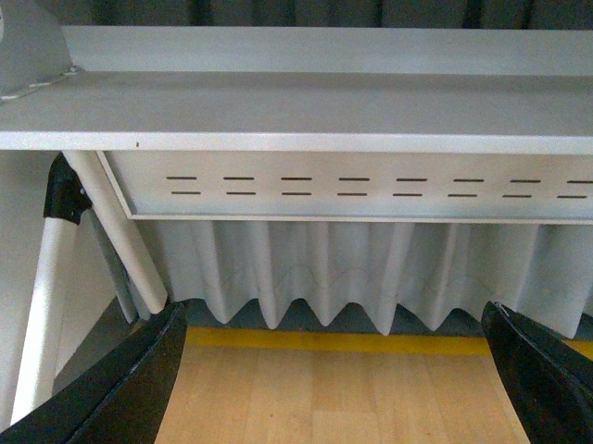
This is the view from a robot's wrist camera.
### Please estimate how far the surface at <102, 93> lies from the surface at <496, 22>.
about 54.2 cm

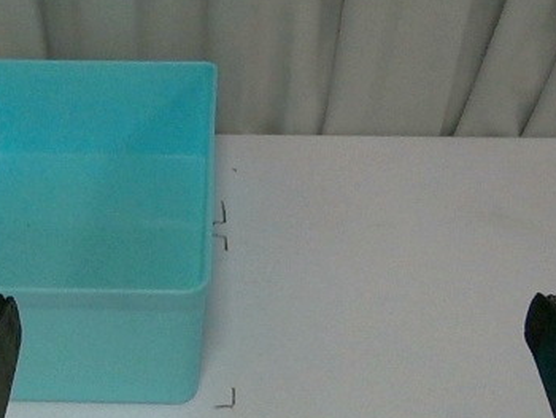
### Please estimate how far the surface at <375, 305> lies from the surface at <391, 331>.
about 2.5 cm

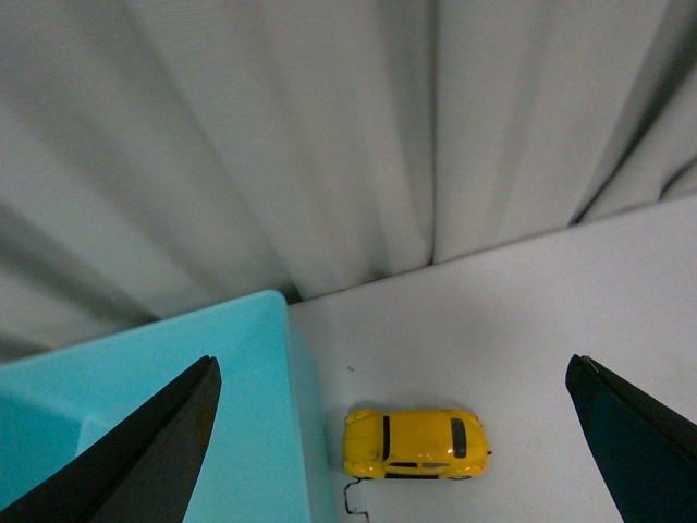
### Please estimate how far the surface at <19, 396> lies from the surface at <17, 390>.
about 0.6 cm

